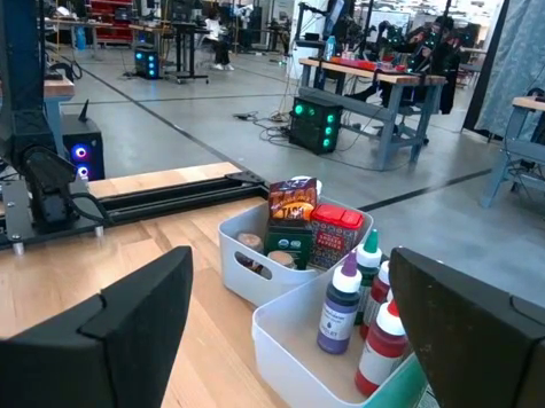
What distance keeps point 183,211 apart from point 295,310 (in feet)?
1.090

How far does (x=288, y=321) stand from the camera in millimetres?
392

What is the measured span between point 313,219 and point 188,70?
241.01 inches

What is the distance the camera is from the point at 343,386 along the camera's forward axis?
1.217 ft

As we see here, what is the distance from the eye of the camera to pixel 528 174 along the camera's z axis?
9.490 feet

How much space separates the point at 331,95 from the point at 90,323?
3768 millimetres

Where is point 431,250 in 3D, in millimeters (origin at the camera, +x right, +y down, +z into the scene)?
(948, 276, 2252)

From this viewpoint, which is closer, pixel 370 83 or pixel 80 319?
pixel 80 319

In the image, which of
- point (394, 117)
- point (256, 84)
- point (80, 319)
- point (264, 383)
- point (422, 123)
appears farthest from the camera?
point (256, 84)

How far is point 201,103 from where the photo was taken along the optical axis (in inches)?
198.15

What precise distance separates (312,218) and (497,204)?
118.30 inches

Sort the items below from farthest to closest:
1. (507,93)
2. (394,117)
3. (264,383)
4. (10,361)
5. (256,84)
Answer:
(256,84), (507,93), (394,117), (264,383), (10,361)

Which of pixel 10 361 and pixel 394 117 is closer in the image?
pixel 10 361

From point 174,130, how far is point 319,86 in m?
1.566

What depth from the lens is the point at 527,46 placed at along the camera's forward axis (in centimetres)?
402.2

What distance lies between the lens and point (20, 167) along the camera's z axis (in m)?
0.475

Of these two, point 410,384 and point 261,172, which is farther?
point 261,172

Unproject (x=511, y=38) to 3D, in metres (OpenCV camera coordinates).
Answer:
(2.559, -1.781, 4.039)

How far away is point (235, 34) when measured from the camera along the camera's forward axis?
19.087 ft

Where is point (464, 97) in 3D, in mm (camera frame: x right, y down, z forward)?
(2724, -1514, 5361)

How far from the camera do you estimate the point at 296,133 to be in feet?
12.741

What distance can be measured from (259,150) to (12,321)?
3.271m

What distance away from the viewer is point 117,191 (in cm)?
69.0
